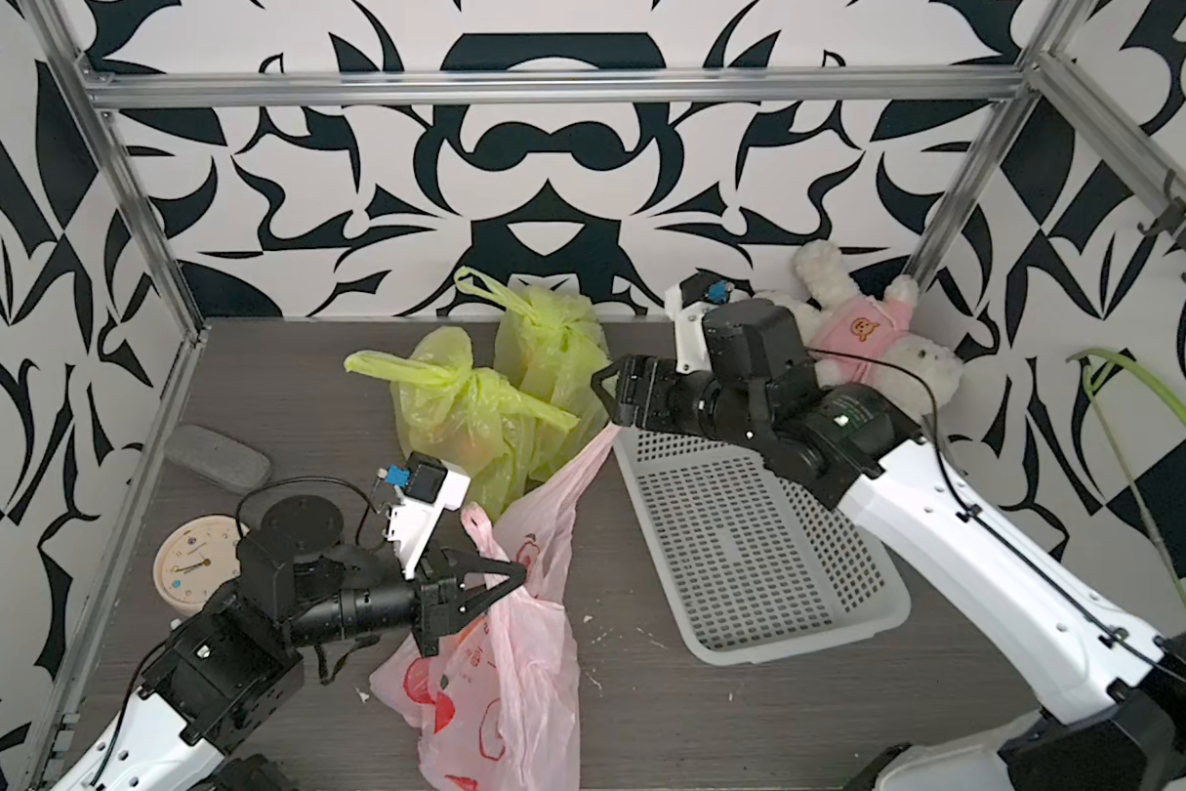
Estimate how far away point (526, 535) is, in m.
0.813
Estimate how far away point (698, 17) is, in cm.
89.9
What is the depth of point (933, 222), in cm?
112.2
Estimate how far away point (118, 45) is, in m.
0.915
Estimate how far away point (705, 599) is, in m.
0.921
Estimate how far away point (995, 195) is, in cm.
102.8
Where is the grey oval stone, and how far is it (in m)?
(238, 468), 1.008 m
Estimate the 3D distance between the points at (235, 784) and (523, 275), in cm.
82.5
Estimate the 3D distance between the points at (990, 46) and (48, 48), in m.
1.159
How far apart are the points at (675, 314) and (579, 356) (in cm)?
29.1
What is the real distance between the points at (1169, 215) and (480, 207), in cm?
79.9
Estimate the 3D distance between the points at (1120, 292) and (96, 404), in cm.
125.2
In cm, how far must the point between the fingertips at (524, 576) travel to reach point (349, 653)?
15.7
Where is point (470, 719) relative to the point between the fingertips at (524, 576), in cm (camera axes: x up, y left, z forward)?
-15.9, 5.0, 8.6
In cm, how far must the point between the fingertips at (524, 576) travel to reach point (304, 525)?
20.3
